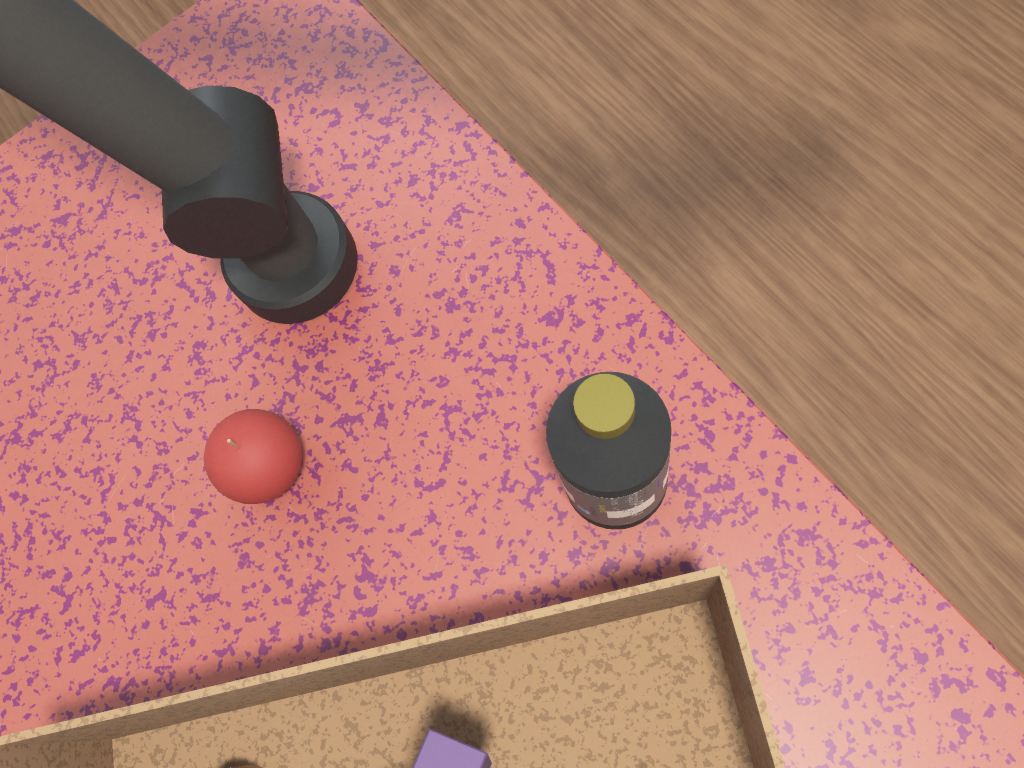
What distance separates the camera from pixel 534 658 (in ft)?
1.915

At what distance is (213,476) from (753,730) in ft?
1.182

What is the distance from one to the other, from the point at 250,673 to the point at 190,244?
10.91 inches

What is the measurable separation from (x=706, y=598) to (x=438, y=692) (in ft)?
0.579

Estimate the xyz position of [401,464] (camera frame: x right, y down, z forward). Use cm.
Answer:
(-7.6, 5.5, 64.0)

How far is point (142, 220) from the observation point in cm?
73.4

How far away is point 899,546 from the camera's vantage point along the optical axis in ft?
4.020

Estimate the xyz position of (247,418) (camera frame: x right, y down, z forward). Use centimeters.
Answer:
(-17.2, 2.2, 60.8)

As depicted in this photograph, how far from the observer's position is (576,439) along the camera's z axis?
0.485 metres

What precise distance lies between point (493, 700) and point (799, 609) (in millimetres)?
196

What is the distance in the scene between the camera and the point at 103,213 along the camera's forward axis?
0.741m

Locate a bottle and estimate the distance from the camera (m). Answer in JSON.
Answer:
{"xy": [611, 448], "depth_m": 0.478}

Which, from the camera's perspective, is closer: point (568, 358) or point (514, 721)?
point (514, 721)

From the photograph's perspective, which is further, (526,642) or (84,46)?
(526,642)

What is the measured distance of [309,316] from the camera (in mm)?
675

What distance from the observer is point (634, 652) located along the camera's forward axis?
577 mm

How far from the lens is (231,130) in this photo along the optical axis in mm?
549

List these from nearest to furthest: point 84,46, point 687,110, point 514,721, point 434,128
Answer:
point 84,46
point 514,721
point 434,128
point 687,110
